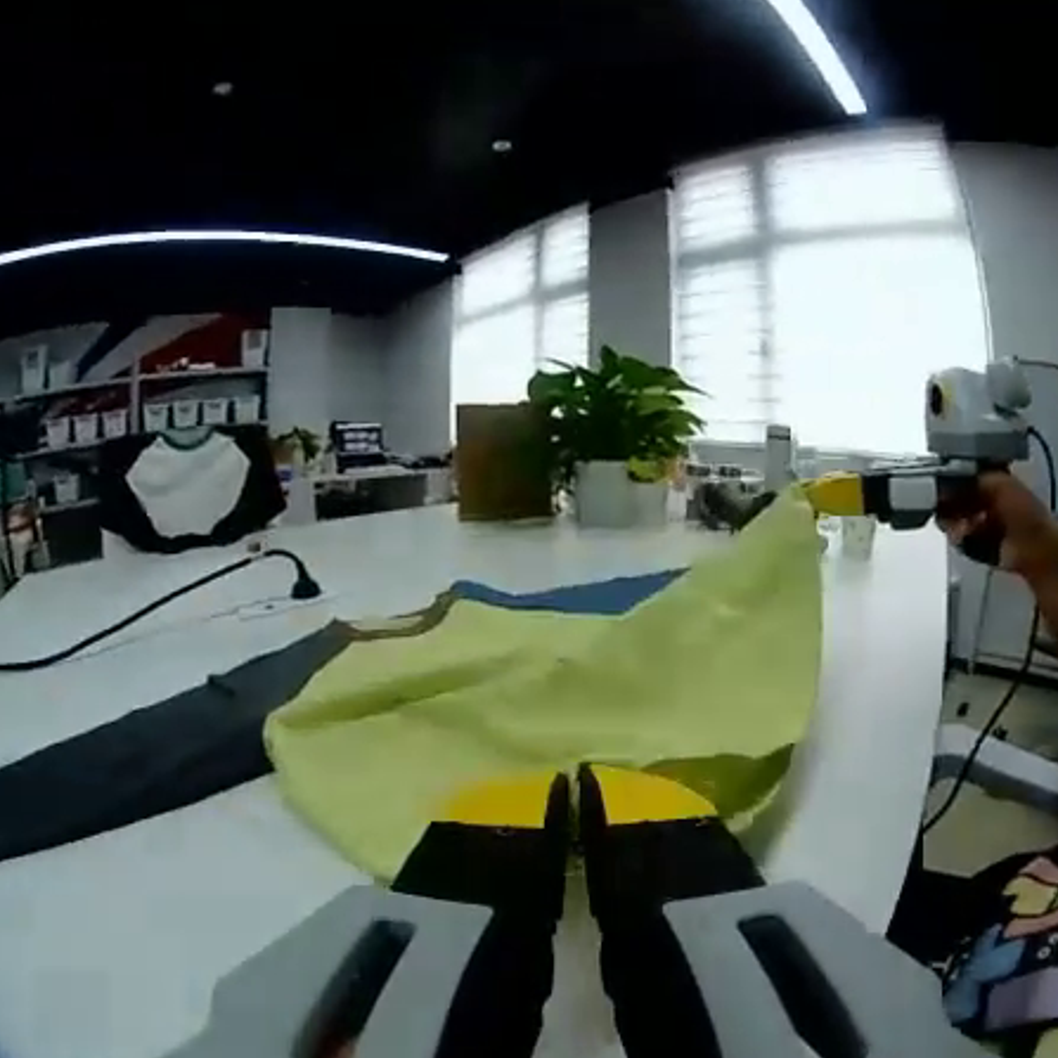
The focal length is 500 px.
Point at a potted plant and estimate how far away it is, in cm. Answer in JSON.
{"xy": [618, 422], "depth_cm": 97.1}
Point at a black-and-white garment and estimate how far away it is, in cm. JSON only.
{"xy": [176, 495], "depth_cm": 82.4}
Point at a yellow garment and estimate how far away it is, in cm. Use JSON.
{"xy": [708, 642], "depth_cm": 28.0}
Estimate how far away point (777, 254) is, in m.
2.140
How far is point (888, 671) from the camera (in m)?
0.338
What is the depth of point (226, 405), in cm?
378.8
